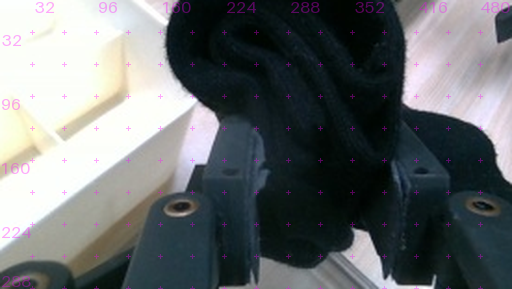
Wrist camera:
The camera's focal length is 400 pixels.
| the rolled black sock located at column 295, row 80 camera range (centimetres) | 8.1 |
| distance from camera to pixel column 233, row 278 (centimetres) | 8.0 |
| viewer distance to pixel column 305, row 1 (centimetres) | 8.1 |
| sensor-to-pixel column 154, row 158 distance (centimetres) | 17.2 |
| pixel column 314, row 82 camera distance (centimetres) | 8.0 |
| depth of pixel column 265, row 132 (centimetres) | 8.9 |
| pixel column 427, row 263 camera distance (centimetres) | 7.7 |
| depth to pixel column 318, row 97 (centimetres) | 8.0 |
